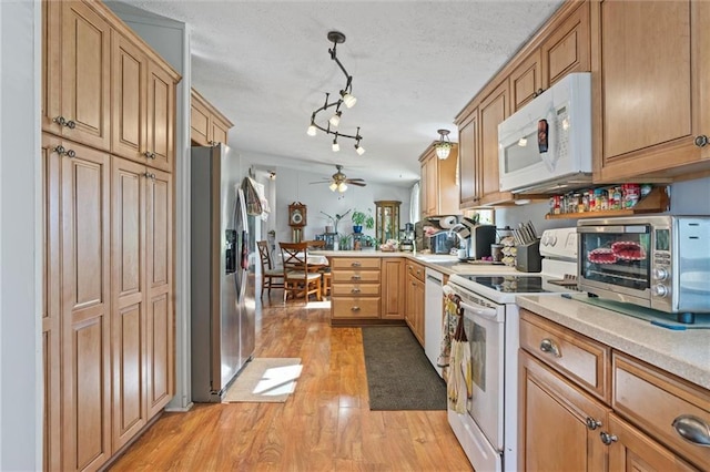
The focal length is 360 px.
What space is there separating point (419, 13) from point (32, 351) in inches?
82.4

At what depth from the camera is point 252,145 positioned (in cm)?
592

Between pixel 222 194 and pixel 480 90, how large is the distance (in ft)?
6.60

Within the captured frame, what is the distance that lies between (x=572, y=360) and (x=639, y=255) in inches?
14.7

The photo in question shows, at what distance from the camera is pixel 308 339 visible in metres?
3.74

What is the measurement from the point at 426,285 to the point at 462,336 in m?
1.30

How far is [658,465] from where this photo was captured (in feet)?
2.63

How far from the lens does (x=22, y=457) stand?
61cm

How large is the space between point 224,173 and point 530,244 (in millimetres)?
2047

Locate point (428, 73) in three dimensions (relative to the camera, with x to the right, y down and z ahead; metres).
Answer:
(0.52, -1.15, 2.58)

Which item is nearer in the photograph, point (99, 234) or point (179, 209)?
point (99, 234)

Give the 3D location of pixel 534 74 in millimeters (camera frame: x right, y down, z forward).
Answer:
(949, -855, 1925)

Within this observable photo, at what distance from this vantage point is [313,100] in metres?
3.43

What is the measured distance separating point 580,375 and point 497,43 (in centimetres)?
187

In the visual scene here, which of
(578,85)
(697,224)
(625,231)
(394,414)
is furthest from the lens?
(394,414)

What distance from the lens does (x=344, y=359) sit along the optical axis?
124 inches

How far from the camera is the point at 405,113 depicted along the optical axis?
3.43 meters

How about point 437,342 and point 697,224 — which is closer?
point 697,224

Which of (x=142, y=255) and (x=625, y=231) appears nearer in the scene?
(x=625, y=231)

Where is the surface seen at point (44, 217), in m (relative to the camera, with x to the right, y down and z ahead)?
(-1.08, -0.06, 1.26)

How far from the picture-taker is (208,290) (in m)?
2.37

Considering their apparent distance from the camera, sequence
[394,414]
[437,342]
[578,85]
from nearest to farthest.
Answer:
[578,85] → [394,414] → [437,342]

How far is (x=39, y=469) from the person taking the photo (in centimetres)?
65
